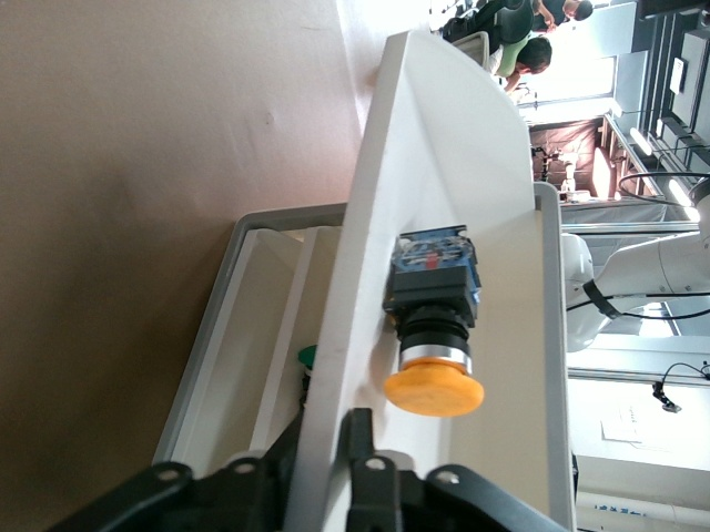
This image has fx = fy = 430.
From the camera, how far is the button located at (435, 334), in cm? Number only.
17
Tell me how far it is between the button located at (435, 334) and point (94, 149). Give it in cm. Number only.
26
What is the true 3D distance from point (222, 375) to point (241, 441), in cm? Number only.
6
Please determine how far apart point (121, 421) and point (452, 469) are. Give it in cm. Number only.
27
